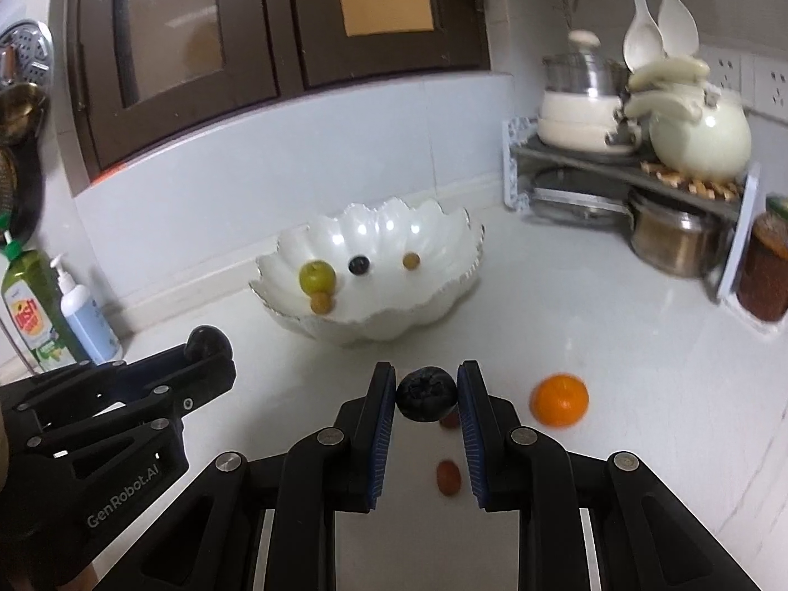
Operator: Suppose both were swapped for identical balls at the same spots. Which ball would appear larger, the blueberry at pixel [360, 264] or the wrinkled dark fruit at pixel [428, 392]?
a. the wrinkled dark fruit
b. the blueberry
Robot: a. the wrinkled dark fruit
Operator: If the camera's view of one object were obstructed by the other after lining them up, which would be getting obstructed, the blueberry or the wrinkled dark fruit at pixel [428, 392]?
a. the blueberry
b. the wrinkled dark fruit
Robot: a. the blueberry
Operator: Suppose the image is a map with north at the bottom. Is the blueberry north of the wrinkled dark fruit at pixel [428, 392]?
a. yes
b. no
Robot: b. no
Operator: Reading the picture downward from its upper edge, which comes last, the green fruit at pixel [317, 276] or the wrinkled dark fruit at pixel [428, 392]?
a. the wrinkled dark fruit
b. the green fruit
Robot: a. the wrinkled dark fruit
